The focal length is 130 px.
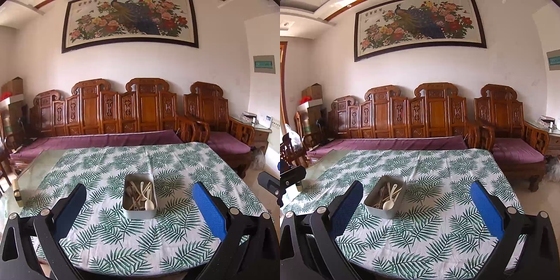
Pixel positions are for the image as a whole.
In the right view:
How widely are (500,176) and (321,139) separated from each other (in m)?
2.18

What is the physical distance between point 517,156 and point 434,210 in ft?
3.02

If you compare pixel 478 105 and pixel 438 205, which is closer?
pixel 438 205

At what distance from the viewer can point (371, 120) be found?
1.68 meters

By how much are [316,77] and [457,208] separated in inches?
111.31

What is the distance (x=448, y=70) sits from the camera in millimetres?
1419

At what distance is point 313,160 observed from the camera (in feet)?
4.42

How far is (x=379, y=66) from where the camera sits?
1.53 m

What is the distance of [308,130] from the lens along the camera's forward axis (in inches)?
60.24

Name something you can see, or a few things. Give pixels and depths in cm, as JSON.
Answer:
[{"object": "white spoon", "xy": [388, 205], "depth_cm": 42.9}]

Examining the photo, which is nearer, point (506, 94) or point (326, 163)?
point (326, 163)

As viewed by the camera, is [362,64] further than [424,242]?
Yes

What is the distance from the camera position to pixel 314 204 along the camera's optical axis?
1.403 ft

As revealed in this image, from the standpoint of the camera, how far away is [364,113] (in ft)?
5.55

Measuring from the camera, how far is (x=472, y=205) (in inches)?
17.55

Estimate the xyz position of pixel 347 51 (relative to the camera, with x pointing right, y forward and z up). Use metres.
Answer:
(-1.102, 1.497, 1.384)

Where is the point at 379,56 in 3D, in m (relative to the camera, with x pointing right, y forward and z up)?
(-0.540, 1.475, 1.137)

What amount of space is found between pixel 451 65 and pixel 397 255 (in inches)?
68.03
